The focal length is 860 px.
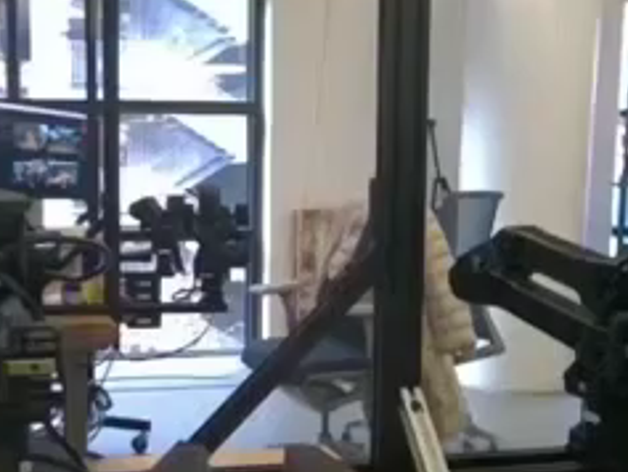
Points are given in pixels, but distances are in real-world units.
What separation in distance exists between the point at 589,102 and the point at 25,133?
3.087m

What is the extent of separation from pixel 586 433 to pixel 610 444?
0.089 feet

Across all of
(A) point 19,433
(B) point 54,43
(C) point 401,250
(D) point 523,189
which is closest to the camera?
(A) point 19,433

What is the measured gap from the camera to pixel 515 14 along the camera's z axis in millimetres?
4830

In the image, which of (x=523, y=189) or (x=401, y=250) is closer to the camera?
(x=401, y=250)

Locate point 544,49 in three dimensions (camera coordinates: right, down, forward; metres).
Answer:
(1.166, -0.952, 4.829)

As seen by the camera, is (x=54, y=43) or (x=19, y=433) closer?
(x=19, y=433)

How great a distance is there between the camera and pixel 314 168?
189.48 inches

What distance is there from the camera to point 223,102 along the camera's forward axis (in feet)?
15.646

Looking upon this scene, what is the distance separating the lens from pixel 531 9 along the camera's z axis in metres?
4.823

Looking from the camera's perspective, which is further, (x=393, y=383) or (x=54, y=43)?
(x=54, y=43)

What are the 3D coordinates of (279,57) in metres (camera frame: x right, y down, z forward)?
(-0.206, -0.955, 4.797)

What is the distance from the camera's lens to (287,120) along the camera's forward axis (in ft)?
15.782

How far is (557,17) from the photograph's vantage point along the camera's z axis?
482.1cm

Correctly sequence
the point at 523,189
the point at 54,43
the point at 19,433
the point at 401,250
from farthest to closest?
the point at 523,189 > the point at 54,43 > the point at 401,250 > the point at 19,433

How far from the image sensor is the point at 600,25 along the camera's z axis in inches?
190.54

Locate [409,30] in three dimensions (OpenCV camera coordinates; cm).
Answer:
(7.8, -17.6, 79.1)

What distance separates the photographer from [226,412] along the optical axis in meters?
0.765

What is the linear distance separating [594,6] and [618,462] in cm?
432.0

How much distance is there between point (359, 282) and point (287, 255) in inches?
156.11

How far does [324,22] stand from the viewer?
190.35 inches

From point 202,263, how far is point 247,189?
241.8 centimetres

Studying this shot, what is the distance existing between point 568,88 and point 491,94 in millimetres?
381
